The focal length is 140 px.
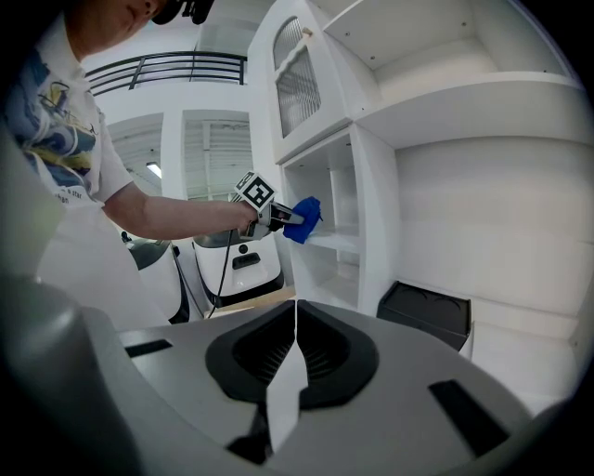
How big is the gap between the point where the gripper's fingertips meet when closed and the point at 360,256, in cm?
21.4

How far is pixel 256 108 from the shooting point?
113.4cm

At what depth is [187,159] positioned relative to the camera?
2.15 meters

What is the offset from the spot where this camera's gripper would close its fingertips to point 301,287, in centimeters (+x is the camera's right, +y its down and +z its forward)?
(1.9, 15.6, 42.4)

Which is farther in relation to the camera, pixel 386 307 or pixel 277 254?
pixel 277 254

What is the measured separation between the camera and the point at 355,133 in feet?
0.73

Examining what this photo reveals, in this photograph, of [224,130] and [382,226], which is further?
[224,130]

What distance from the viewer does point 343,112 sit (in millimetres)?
207

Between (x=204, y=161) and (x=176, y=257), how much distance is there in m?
2.44

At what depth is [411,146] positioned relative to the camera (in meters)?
0.30

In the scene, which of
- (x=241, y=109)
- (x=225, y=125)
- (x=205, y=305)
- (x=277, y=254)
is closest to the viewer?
(x=277, y=254)

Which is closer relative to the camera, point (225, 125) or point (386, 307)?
point (386, 307)

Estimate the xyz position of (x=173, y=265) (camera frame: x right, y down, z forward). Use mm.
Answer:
(-743, 185, 665)

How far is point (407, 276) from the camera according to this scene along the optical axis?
0.39 meters

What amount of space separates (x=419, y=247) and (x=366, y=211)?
0.27m

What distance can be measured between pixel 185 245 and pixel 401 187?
1447mm

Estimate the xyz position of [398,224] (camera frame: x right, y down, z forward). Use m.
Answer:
(0.295, -0.029, 0.361)

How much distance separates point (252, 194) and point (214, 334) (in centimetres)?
28.2

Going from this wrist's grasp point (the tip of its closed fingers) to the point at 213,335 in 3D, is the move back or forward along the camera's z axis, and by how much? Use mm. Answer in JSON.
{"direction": "back", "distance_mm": 48}

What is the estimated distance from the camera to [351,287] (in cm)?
52.1

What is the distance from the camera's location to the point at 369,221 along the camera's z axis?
25.9cm

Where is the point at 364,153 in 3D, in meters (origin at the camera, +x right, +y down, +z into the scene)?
(0.127, -0.155, 0.235)

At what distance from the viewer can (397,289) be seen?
374 mm

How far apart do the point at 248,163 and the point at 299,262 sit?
3.25 m

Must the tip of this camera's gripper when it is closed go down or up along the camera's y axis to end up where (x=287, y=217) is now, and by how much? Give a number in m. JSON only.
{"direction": "up", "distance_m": 0.098}

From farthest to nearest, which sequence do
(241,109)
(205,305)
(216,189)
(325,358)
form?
(216,189) > (241,109) > (205,305) > (325,358)

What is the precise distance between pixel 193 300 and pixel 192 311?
14.2cm
